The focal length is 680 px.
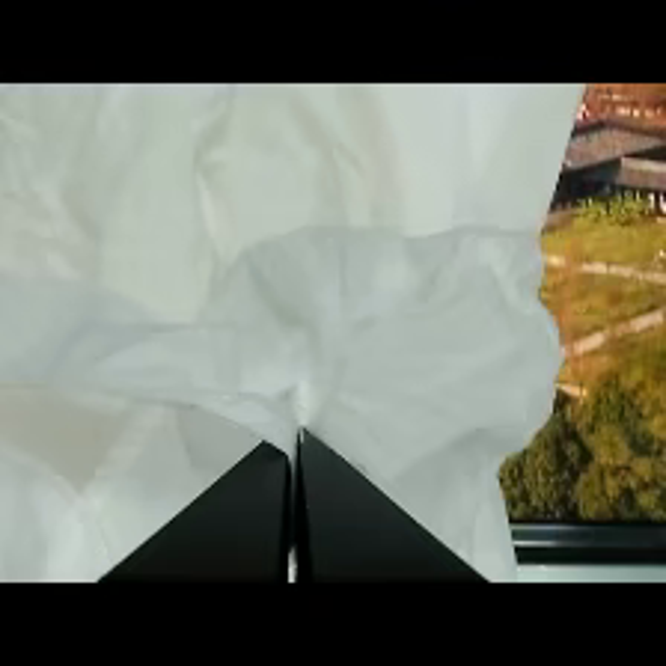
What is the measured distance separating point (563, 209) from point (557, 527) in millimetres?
194

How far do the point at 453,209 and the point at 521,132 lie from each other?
0.059 metres

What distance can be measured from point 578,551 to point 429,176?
24.4 cm

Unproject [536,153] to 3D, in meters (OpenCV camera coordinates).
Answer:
(0.144, -0.126, 0.397)

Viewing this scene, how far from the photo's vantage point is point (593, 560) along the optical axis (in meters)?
0.419

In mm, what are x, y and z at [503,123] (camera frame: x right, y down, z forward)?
(124, -142, 394)

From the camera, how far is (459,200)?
396 mm

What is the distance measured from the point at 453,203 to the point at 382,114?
0.065 metres

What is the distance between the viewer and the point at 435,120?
0.391 metres

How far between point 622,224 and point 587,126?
2.44 inches

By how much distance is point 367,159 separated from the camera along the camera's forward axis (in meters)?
0.374

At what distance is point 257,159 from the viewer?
13.18 inches

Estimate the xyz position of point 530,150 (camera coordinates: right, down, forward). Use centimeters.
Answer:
(14.1, -12.8, 39.7)

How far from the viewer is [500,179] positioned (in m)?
0.398

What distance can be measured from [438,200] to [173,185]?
0.508 feet

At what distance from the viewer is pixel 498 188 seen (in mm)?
399

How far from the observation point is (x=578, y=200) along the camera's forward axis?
407 millimetres

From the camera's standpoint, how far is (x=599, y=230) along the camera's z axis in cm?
41.0
